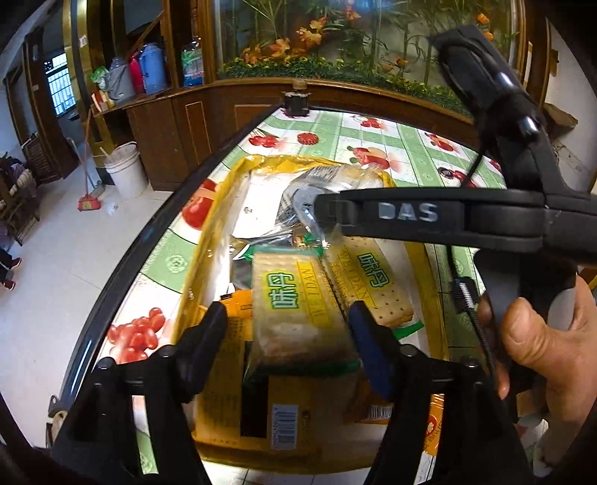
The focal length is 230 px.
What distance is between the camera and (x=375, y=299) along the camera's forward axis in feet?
0.492

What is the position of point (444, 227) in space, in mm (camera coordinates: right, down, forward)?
(51, -6, 63)

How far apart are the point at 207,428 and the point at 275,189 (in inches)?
10.28

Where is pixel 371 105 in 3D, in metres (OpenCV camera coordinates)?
(0.438, -0.727, 0.987)

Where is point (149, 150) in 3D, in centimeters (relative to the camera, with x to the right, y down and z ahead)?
(-95.1, -65.0, 127.6)

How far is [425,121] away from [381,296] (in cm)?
126.9

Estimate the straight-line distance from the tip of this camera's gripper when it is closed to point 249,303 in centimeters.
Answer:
3.5

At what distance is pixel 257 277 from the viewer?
14.8cm

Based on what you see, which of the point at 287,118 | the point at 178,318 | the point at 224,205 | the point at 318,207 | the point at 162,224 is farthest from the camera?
the point at 287,118

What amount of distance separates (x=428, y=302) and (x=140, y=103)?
1616 mm

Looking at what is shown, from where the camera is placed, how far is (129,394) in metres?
0.058

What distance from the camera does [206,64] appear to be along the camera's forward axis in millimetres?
955

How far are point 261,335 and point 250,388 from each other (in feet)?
0.115

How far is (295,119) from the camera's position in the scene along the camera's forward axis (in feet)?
1.574

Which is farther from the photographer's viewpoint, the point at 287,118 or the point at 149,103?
the point at 149,103

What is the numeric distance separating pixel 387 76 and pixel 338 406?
53.51 inches

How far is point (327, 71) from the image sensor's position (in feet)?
3.138

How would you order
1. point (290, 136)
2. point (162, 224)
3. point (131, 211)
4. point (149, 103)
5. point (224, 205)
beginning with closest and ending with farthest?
point (224, 205)
point (162, 224)
point (290, 136)
point (149, 103)
point (131, 211)

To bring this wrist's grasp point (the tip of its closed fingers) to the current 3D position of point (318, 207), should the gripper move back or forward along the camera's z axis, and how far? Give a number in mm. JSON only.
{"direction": "forward", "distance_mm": 25}

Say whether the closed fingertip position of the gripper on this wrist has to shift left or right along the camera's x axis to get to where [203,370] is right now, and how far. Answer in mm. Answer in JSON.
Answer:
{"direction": "left", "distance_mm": 34}

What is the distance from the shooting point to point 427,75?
2.706 ft

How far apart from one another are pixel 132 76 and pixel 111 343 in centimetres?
171.3

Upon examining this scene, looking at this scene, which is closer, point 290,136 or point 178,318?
point 178,318

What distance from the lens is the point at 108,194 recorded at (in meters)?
1.584

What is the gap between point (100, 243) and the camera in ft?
3.998

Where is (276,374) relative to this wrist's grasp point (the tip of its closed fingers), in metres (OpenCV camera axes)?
(-0.006, 0.039, -0.015)
